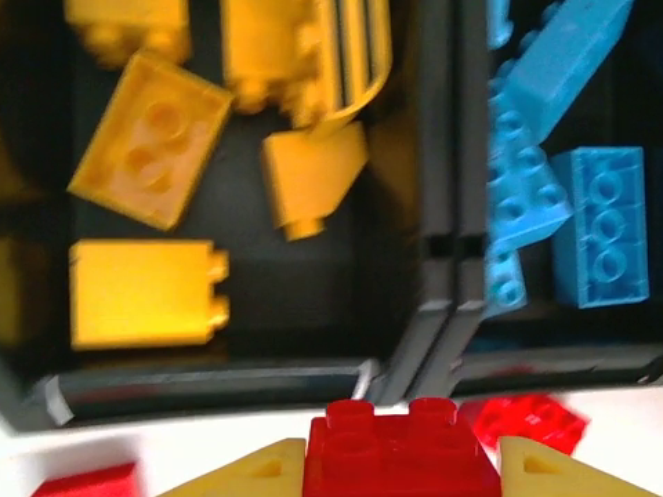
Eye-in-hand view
If a caption for this image read 'the red lego seen at <401, 492> is on the right, the yellow lego seen at <142, 163> is on the left', would the caption contain an error?
A) yes
B) no
B)
Which object has less sideways clearance from the picture's right border, the blue lego seen at <601, 257> or the red lego seen at <401, 492>?
A) the blue lego
B) the red lego
A)
Suppose the red lego seen at <401, 492> were placed in the yellow lego seen at <142, 163>'s spot. Would it appear larger in the camera image than it does now?
A) no
B) yes
A)
Which side of the yellow lego seen at <142, 163>, right or left from the camera's view, can a gripper come in from sideways with no risk of bumping the blue lego seen at <601, 257>?
A) left
B) right
A)
Suppose a leash fixed at the camera lets a toy go as far as the red lego seen at <401, 492> at most. Could the toy get to the yellow lego seen at <142, 163>?
A) no
B) yes
A)
If y grows downward from the top of the photo, does the yellow lego seen at <142, 163> have a smaller y than the red lego seen at <401, 492>?
A) yes
B) no
A)
